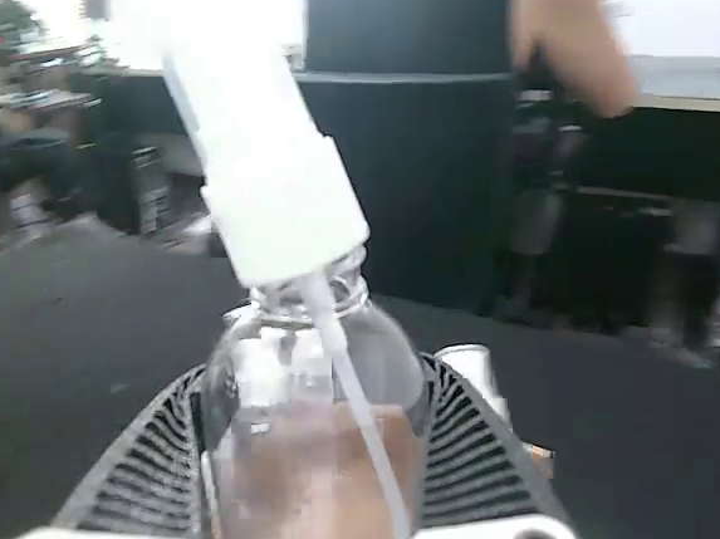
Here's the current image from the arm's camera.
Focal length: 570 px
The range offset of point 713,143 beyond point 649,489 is 121 centimeters.
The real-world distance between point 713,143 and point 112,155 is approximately 200 centimeters.
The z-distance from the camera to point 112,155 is 218 centimeters.
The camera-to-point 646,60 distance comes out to 179 centimeters.
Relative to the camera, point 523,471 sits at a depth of 9 centimeters.
